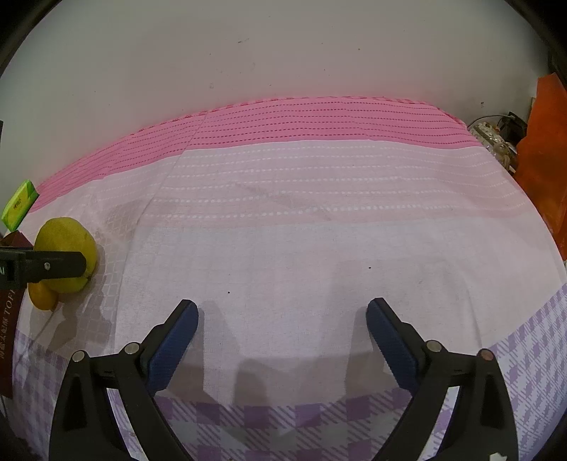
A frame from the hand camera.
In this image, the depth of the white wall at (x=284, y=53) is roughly 254 millimeters.
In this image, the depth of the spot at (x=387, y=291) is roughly 129 millimeters.
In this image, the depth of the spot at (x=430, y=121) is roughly 255 millimeters.
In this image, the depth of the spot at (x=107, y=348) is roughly 109 millimeters.
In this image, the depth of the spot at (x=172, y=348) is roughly 79 millimeters.
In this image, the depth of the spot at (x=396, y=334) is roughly 79 millimeters.
